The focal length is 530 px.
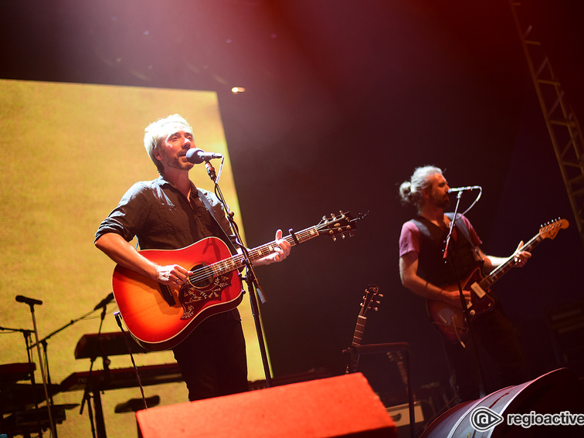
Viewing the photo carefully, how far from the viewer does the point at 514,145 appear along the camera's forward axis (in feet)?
20.5

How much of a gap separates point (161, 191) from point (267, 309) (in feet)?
7.47

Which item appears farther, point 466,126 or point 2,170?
point 466,126

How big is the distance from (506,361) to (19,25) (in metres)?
4.92

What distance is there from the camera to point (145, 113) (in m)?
4.89

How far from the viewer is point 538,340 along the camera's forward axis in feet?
18.6

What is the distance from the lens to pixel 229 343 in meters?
2.87

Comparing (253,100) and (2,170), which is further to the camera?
(253,100)

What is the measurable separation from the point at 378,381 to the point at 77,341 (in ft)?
9.60

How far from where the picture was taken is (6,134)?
4341 mm

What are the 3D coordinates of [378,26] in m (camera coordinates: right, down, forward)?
(0.97, -2.17, 5.98)

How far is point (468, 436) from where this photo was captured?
7.25 ft

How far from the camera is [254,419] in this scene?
131cm

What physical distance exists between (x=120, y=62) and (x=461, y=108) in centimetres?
382

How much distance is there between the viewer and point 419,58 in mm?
6194

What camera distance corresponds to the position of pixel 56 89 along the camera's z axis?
15.3ft

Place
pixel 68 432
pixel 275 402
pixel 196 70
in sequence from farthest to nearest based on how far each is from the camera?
pixel 196 70
pixel 68 432
pixel 275 402

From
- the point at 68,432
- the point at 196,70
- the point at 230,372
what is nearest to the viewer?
the point at 230,372

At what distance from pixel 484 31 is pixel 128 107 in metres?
4.21

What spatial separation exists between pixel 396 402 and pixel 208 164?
8.76 feet

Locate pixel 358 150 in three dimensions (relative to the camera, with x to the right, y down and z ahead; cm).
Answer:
(73, -76, 583)

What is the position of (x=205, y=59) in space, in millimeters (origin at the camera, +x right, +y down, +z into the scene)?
(-881, -1628, 5398)
